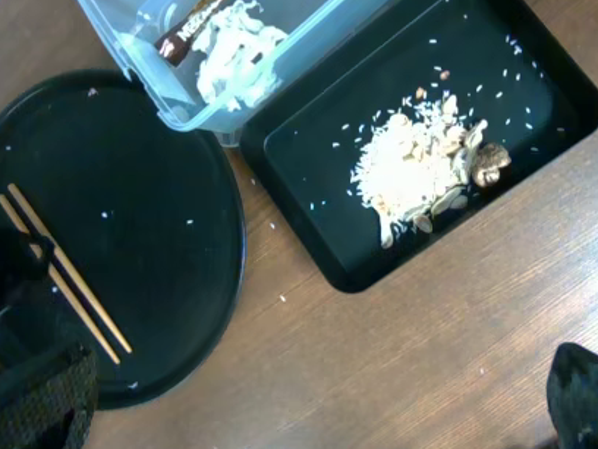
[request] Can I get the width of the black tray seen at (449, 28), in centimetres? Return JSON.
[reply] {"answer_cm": 19.5}
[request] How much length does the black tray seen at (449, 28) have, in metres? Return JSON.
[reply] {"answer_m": 0.279}
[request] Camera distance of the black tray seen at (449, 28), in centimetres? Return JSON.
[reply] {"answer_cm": 43.5}
